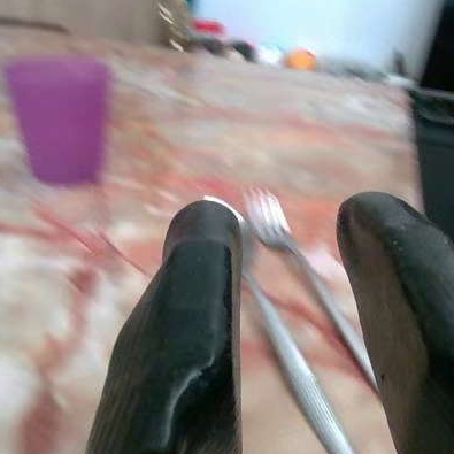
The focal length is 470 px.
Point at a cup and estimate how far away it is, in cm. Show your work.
Position in the image: (56, 116)
Edge pixels: (17, 120), (106, 120)
Size in pixels = 106 - 17 = 89 px
Physical size ≈ 5.8 cm
Depth = focal length * physical size / size in pixels = 470 * 5.8 / 89 = 30.6 cm
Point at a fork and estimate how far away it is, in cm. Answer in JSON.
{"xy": [274, 212], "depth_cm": 33.8}
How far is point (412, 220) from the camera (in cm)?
8.1
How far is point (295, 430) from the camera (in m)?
0.18
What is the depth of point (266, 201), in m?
0.35
